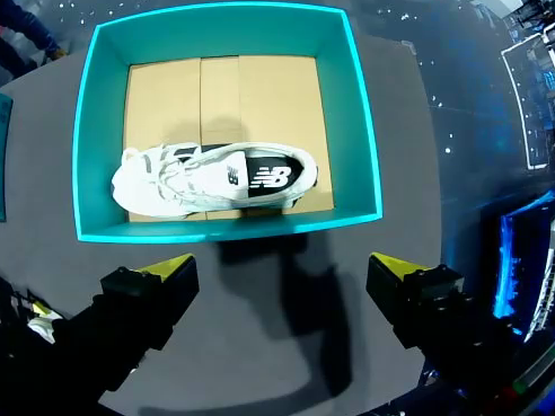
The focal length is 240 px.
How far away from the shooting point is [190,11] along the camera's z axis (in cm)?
22.2

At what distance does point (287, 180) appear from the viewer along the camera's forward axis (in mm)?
336

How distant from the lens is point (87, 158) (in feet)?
0.762

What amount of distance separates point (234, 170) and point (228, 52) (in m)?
0.234

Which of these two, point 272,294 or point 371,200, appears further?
point 272,294

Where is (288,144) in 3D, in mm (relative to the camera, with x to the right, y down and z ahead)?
(17, -104, 384)

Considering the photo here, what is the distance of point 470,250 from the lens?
1.314 meters

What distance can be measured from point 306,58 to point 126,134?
0.352 metres

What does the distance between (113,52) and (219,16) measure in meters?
0.187

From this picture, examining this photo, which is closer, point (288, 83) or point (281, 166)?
point (281, 166)

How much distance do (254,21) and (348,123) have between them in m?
0.203

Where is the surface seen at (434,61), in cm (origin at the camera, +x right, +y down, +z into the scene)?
(75.4, -66.4, 79.2)

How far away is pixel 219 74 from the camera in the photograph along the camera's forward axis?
1.162 ft

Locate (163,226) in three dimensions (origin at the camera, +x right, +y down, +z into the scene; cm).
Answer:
(-15.9, 2.9, 30.9)

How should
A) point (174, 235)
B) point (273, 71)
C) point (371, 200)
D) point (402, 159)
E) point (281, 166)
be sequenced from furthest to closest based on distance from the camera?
point (402, 159) > point (273, 71) > point (281, 166) > point (371, 200) > point (174, 235)

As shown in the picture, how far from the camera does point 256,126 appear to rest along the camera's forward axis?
14.68 inches

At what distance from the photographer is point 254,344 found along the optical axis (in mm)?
398

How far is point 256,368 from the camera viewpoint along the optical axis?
402 mm

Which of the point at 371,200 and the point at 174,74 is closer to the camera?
the point at 371,200

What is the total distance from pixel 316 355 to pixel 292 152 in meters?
0.403

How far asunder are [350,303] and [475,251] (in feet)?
5.340

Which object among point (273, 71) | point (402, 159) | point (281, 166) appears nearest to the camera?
point (281, 166)

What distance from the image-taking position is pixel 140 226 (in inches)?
11.98
